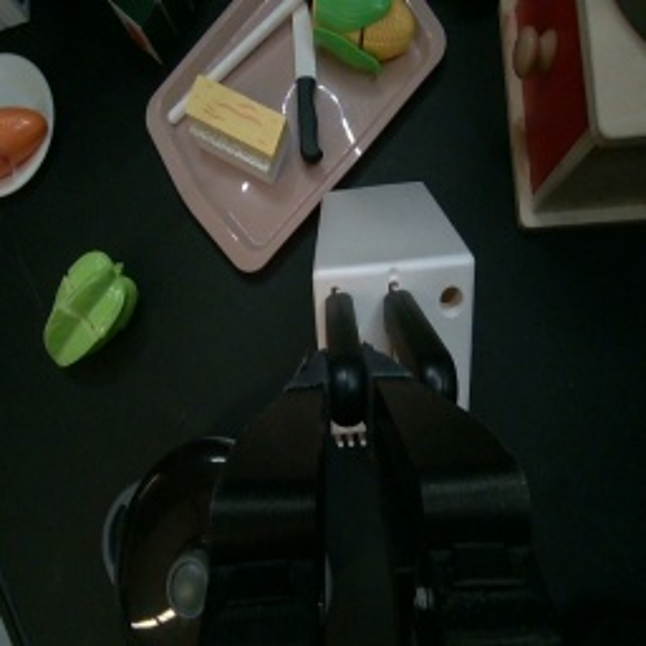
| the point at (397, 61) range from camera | 30.9 cm |
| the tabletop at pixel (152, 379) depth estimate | 31.0 cm |
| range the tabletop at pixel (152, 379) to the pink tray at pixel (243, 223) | 11.6 cm |
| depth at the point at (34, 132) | 33.7 cm |
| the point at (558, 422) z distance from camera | 27.1 cm |
